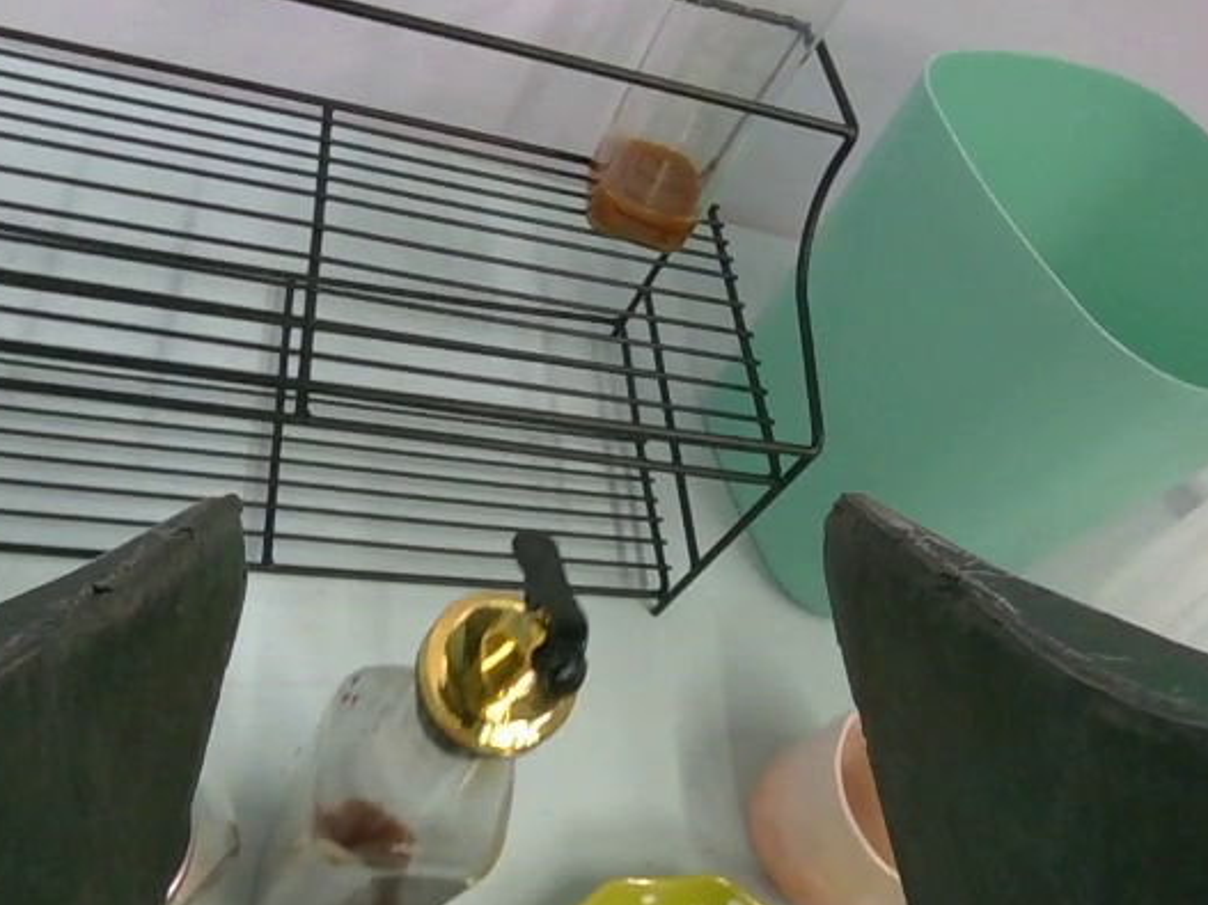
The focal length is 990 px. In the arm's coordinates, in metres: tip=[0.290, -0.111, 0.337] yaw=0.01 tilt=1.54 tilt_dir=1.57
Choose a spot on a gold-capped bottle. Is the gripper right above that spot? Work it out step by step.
Gold-capped bottle: pixel (390, 832)
Where the gripper would land: (416, 704)
Offset right in the picture ≈ 0.009 m, ignoring height (the point only appears left of the landing spot because of the viewpoint)
Offset up in the picture ≈ -0.009 m
Picture right, in the arm's axes = (cos(yaw), sin(yaw)) = (cos(0.01), sin(0.01)) = (1.000, 0.010)
Picture up, in the arm's axes = (-sin(yaw), cos(yaw)) = (-0.010, 1.000)
Move = offset right × picture right + offset up × picture up = 0.009 × (1.000, 0.010) + (-0.009) × (-0.010, 1.000) = (0.009, -0.009) m
Target = tip + move = (0.290, -0.111) + (0.009, -0.009) = (0.299, -0.120) m
Length of the move = √(0.009² + (-0.009)²) = 0.013 m
Lined up (within 0.02 m)? 0.013 < 0.02, so yes
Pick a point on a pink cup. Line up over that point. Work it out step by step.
Pink cup: pixel (817, 823)
Where the gripper would land: (416, 704)
Offset right in the picture ≈ 0.220 m
Offset up in the picture ≈ 0.044 m, ignoring height (the point only appears below the landing spot because of the viewpoint)
Picture right, in the arm's axes = (cos(yaw), sin(yaw)) = (cos(0.01), sin(0.01)) = (1.000, 0.010)
Picture up, in the arm's axes = (-sin(yaw), cos(yaw)) = (-0.010, 1.000)
Move = offset right × picture right + offset up × picture up = 0.220 × (1.000, 0.010) + 0.044 × (-0.010, 1.000) = (0.220, 0.046) m
Target = tip + move = (0.290, -0.111) + (0.220, 0.046) = (0.510, -0.065) m
Length of the move = √(0.220² + 0.046²) = 0.225 m
Lined up to begin with (within 0.02 m)? 0.225 ≥ 0.02, so no
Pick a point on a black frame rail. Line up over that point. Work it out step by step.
Black frame rail: pixel (276, 340)
Where the gripper would land: (416, 704)
Offset right in the picture ≈ -0.047 m
Offset up in the picture ≈ 0.296 m
Picture right, in the arm's axes = (cos(yaw), sin(yaw)) = (cos(0.01), sin(0.01)) = (1.000, 0.010)
Picture up, in the arm's axes = (-sin(yaw), cos(yaw)) = (-0.010, 1.000)
Move = offset right × picture right + offset up × picture up = -0.047 × (1.000, 0.010) + 0.296 × (-0.010, 1.000) = (-0.050, 0.296) m
Target = tip + move = (0.290, -0.111) + (-0.050, 0.296) = (0.240, 0.185) m
Length of the move = √((-0.050)² + 0.296²) = 0.300 m
Lined up to begin with (within 0.02 m)? 0.300 ≥ 0.02, so no
